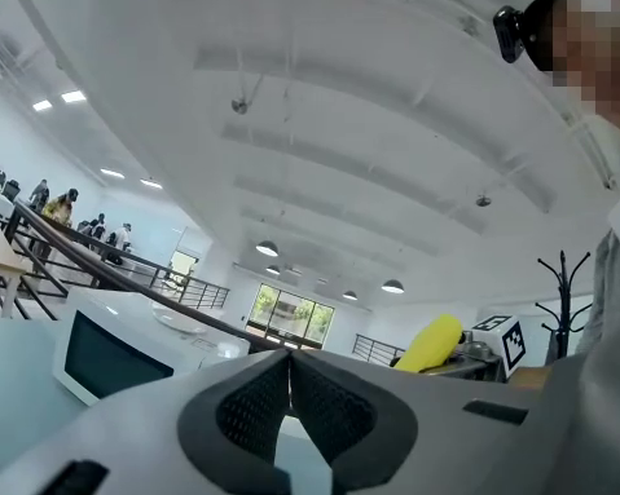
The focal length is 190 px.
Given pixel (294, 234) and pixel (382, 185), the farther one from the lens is pixel (294, 234).
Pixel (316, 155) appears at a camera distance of 3.33 metres.
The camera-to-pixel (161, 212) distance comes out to 4.82 metres.
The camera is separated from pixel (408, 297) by 6.71 metres.
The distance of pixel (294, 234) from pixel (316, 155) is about 3.02 metres.
